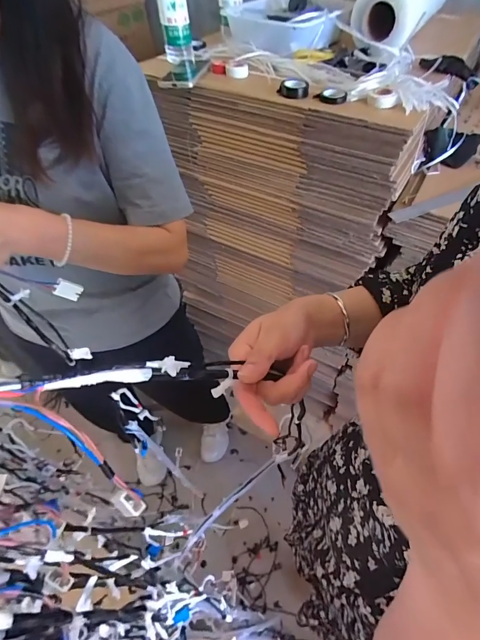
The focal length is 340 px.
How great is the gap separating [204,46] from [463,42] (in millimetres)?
731

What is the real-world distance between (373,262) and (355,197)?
0.17 m

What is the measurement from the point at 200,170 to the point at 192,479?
1.09m

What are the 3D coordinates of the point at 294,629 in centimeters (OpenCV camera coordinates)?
(17.1, 92.9, 102.8)

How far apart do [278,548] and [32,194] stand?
1.25 meters

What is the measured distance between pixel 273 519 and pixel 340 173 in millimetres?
1162

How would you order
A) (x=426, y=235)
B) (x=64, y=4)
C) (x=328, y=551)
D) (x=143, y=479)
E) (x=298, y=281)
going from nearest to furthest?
1. (x=64, y=4)
2. (x=328, y=551)
3. (x=426, y=235)
4. (x=298, y=281)
5. (x=143, y=479)

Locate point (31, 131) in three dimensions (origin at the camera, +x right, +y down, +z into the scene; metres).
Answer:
(-0.256, -0.235, 0.454)

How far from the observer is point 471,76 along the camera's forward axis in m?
0.65

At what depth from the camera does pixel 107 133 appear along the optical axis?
1.514 feet

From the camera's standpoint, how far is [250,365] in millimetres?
287

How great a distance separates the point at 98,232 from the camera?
18.93 inches

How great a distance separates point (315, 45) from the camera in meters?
0.78

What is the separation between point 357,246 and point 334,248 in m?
0.06

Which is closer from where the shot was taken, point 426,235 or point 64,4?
point 64,4

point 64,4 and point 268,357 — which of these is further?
point 64,4

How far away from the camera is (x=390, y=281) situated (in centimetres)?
41.2

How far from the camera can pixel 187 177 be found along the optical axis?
92.5cm

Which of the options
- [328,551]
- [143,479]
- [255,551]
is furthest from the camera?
[143,479]

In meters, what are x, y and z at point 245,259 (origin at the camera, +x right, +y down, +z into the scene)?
(0.023, -0.184, 1.035)

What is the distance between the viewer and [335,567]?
449 mm

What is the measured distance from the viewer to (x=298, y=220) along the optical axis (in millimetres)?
810

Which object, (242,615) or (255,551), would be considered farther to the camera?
(255,551)
